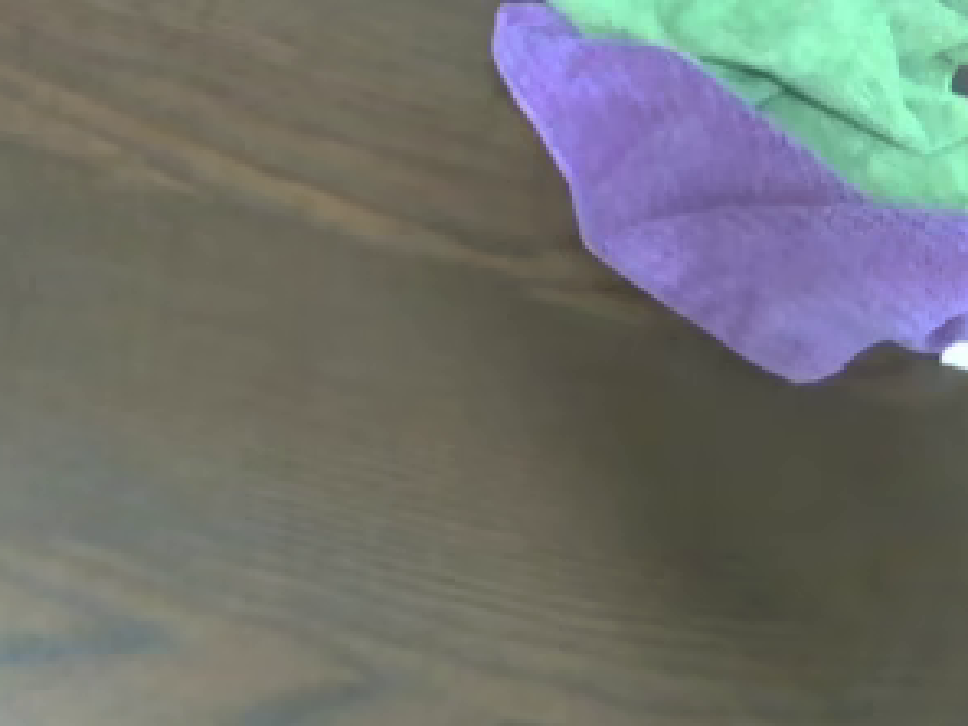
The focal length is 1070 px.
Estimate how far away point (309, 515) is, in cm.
42.0
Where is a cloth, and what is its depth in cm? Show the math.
Location: (815, 273)
Opposite edges: (710, 328), (795, 144)
Apparent span = sqrt((795 - 710)^2 + (328 - 144)^2) = 203 px
True span: about 8.7 cm
Distance from the camera = focal length * true span / apparent span = 1070 * 8.7 / 203 = 45.9 cm
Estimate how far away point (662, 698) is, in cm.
42.9
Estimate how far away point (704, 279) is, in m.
0.455
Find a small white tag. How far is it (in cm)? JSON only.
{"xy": [966, 354], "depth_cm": 51.1}
